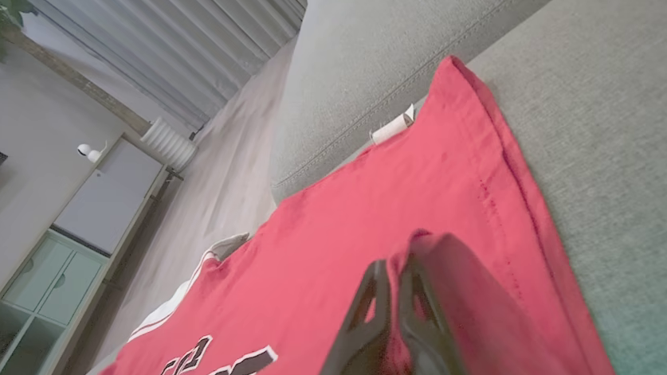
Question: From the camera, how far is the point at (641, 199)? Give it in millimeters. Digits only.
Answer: 116

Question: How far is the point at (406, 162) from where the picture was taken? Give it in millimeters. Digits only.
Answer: 231

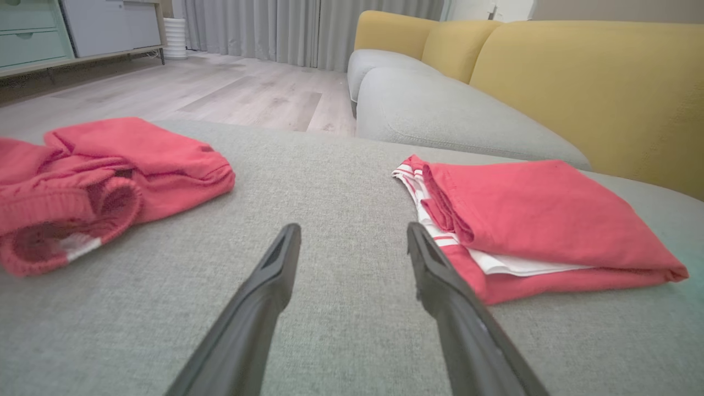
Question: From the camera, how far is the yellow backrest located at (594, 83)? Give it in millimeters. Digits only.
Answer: 731

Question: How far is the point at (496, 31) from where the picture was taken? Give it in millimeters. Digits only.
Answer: 1320

